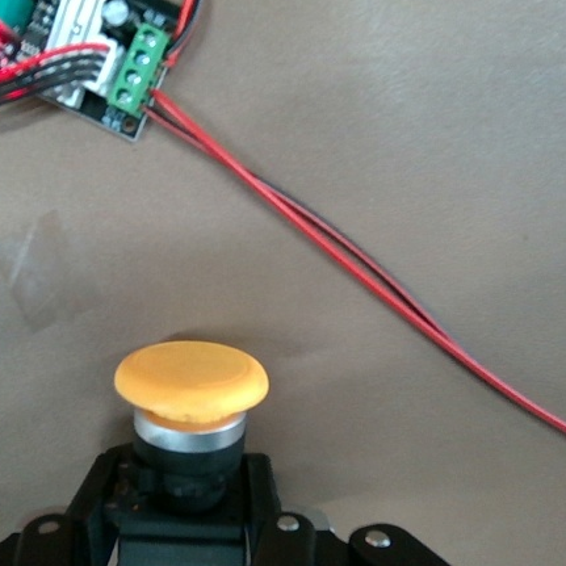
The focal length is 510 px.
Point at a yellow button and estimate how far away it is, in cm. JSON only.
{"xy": [187, 382], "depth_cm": 12.6}
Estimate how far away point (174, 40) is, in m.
0.129
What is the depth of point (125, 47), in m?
0.127
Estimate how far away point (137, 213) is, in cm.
14.2
